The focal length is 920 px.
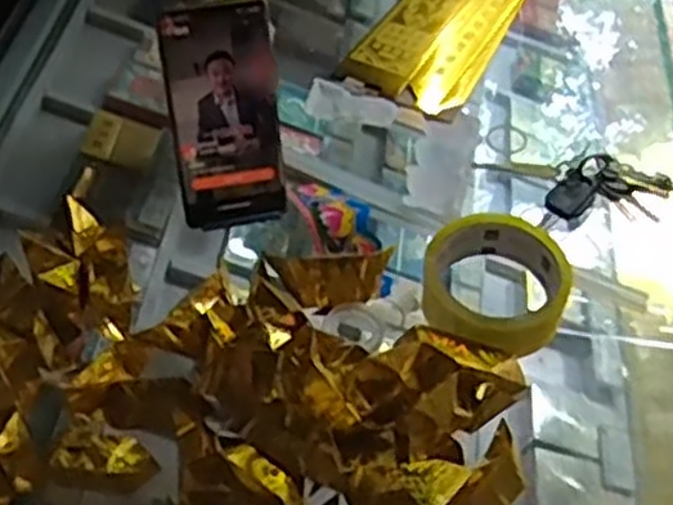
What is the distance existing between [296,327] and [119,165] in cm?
28.9

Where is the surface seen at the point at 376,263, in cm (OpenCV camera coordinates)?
(2.6, 0.7, 61.1)

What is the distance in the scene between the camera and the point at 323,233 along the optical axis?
0.64 meters

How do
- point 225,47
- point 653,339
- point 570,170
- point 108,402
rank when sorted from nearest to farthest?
point 108,402 < point 225,47 < point 570,170 < point 653,339

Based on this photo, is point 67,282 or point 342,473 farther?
point 67,282

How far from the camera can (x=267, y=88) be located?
0.63 m

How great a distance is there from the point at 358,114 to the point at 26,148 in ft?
0.90

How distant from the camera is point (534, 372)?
0.80m

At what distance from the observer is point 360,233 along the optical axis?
0.64 m

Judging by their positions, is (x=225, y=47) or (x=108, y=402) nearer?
(x=108, y=402)

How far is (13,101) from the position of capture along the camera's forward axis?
782 mm

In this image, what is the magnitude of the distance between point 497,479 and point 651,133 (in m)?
0.59

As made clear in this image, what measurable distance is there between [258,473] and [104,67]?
0.47m

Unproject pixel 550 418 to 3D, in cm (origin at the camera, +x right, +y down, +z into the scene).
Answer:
(17.3, 13.4, 74.6)

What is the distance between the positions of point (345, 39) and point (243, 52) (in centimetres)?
38.4

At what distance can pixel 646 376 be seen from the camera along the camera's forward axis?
812 millimetres

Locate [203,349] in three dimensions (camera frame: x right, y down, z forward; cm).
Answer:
(-8.5, 6.2, 58.2)

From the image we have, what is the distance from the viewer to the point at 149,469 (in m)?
0.53

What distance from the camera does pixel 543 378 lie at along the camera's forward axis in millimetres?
804

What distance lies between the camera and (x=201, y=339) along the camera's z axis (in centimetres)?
58.2

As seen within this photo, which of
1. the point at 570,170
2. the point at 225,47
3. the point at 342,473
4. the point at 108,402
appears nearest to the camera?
the point at 342,473

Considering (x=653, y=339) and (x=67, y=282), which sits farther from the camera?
(x=653, y=339)

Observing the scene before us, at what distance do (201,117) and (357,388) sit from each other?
0.726 ft
